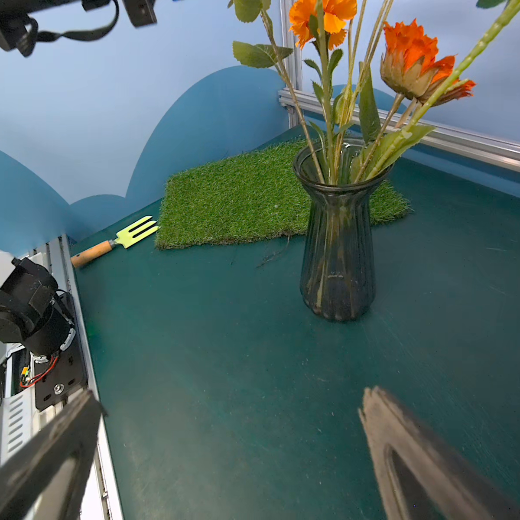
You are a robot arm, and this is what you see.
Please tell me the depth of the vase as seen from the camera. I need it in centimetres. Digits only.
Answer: 36.0
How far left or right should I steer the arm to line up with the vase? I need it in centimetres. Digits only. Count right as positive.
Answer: 13.6
